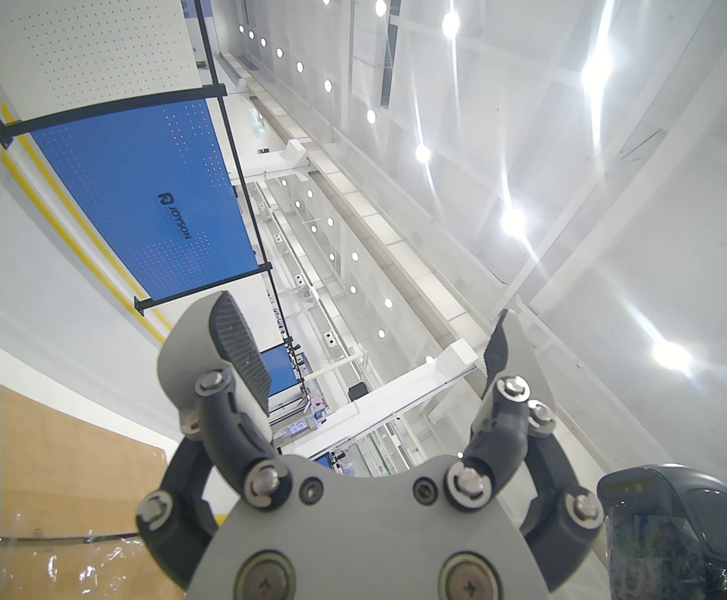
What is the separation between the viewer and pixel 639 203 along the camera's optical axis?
3.429 metres

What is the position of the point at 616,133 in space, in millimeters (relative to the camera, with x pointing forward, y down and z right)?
(3351, -2221, 3268)

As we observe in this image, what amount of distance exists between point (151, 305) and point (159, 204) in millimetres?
902

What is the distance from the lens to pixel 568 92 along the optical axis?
3.655m

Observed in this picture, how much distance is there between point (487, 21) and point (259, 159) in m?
7.115

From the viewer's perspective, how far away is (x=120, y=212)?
1689mm

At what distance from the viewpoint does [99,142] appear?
4.639ft

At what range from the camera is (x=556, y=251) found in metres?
4.913

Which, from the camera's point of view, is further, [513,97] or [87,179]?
[513,97]

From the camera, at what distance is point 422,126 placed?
20.232 feet

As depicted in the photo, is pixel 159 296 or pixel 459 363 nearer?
pixel 159 296

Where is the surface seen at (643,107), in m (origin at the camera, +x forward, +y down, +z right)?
(2.945, -2.367, 3.335)

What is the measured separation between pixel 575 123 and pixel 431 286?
14.326 ft

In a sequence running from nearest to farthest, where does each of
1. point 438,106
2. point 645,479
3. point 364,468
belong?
point 645,479, point 438,106, point 364,468

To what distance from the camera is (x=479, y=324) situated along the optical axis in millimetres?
6995

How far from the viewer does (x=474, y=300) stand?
7109mm

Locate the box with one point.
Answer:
(67,454)

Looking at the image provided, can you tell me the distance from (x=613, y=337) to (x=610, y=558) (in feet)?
18.460
